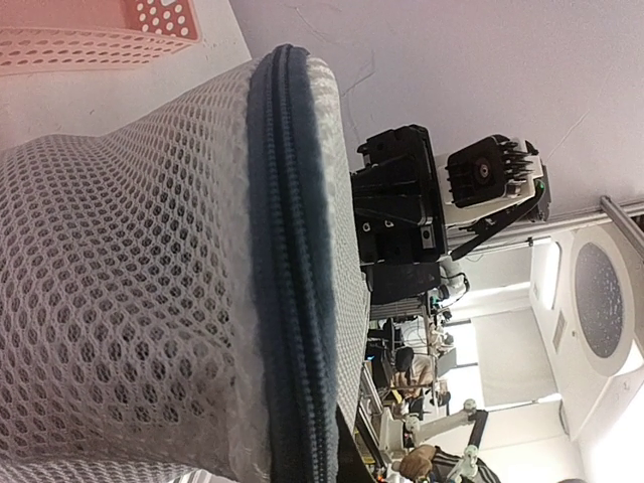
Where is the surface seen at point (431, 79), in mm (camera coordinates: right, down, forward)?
(236, -314, 616)

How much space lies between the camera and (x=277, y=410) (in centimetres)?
6.3

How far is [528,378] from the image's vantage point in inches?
154.42

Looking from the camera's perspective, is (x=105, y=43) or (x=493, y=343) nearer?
(x=105, y=43)

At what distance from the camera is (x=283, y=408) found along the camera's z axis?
6.3 cm

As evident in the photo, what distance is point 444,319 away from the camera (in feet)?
10.843

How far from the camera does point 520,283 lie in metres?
4.307

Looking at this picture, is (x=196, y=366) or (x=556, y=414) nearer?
(x=196, y=366)

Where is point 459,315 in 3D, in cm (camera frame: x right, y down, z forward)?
(218.7, 119.2, 476.6)

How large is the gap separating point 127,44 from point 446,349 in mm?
3178

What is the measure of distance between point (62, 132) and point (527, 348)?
18.028 feet

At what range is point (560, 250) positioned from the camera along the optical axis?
3485 mm

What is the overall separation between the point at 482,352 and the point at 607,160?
14.946ft

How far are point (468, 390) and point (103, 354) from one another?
197.76 inches

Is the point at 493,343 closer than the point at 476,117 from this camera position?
No

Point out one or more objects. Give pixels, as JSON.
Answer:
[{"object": "dark zip band", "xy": [292, 283]}]

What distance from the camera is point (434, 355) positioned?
9.436ft

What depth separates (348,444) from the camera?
0.221ft
